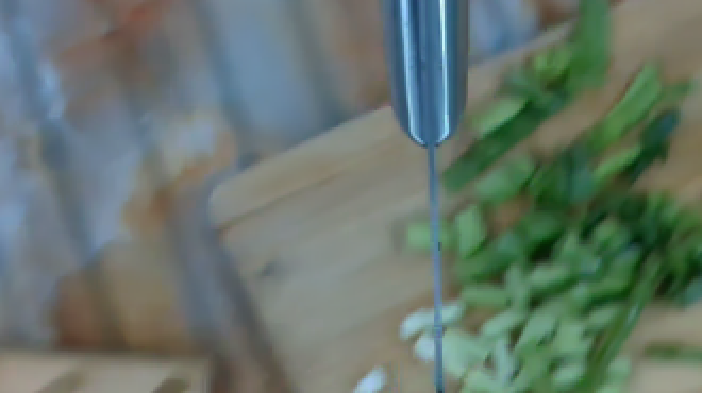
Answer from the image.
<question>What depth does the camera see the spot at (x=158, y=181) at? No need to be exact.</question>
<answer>Around 43 cm</answer>
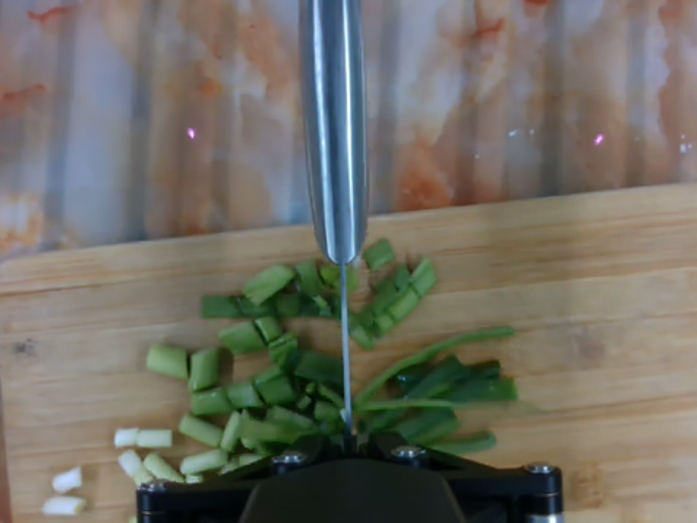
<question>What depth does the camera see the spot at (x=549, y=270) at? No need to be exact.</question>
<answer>Around 30 cm</answer>
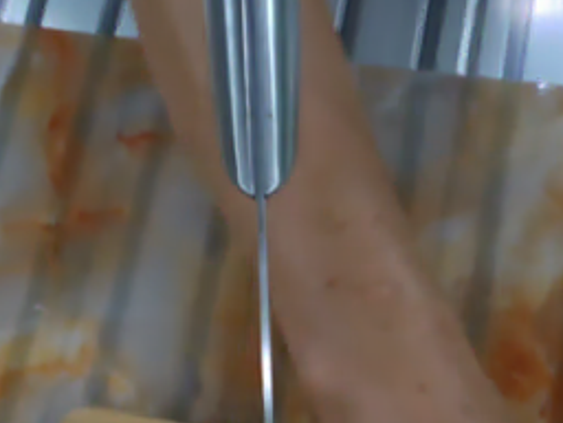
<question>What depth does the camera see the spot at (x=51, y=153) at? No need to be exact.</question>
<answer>Around 49 cm</answer>
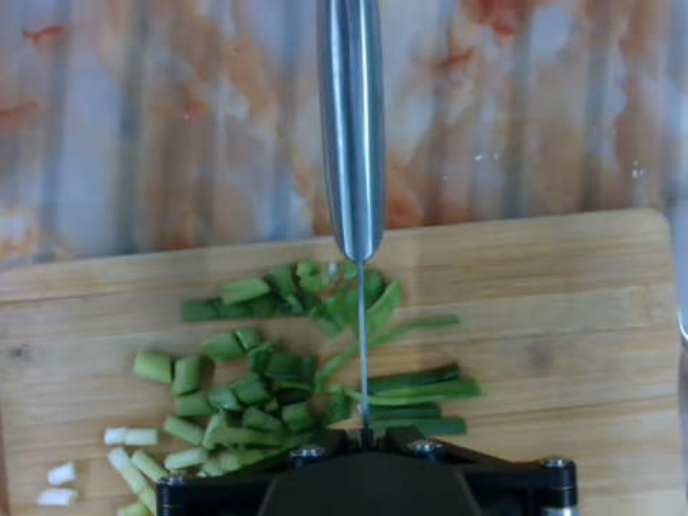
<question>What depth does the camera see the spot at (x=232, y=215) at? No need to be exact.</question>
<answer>Around 34 cm</answer>
